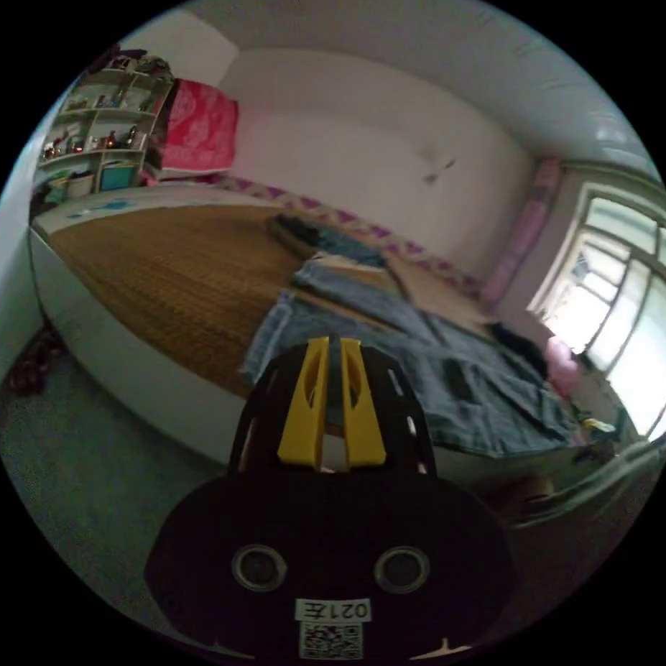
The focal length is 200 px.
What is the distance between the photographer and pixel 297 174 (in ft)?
5.66

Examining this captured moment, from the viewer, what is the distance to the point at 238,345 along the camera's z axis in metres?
0.24

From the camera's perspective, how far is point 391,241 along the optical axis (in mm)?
2080

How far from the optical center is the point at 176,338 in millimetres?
210

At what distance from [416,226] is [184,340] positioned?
7.762ft

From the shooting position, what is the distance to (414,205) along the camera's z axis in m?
1.82

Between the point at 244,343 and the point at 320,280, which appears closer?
the point at 244,343

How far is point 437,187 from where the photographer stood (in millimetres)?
1664

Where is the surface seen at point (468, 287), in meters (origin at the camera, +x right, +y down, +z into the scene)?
(1.715, -0.592, 2.201)

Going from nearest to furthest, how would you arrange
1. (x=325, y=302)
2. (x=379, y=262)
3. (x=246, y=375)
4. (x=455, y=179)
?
(x=246, y=375)
(x=325, y=302)
(x=379, y=262)
(x=455, y=179)

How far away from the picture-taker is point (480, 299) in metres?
2.04

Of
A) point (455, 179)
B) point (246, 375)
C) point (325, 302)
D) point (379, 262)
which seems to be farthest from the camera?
point (455, 179)

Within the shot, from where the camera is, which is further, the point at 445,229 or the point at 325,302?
the point at 445,229

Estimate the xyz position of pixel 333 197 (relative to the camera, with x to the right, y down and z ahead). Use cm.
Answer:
(0.0, -142.3, 186.8)

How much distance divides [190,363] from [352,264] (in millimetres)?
561

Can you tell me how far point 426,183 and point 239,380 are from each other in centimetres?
243.2

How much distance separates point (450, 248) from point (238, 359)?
252.1cm

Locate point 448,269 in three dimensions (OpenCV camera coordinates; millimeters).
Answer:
(1382, -774, 2140)

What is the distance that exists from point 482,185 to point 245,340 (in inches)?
108.36

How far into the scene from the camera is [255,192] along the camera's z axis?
5.871 feet

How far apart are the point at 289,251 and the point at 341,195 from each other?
1.76 meters

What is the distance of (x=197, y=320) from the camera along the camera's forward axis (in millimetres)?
243

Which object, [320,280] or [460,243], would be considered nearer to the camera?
[320,280]
